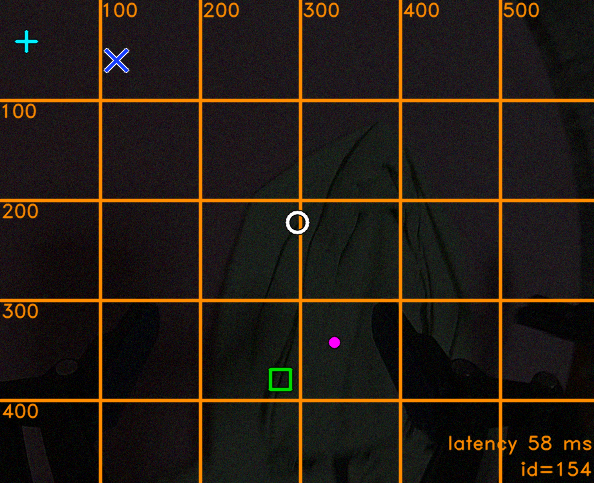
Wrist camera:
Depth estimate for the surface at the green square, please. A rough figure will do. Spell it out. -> two hundred eight millimetres
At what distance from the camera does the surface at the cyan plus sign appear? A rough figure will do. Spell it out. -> one hundred thirty-eight millimetres
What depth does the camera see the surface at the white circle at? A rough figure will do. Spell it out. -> two hundred twenty-two millimetres
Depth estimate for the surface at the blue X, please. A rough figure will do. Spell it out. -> one hundred seventy-four millimetres
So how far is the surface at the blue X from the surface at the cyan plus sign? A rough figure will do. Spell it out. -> seventy-nine millimetres
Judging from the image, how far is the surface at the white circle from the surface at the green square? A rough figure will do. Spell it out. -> one hundred eight millimetres
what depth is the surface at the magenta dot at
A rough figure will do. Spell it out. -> two hundred thirty millimetres
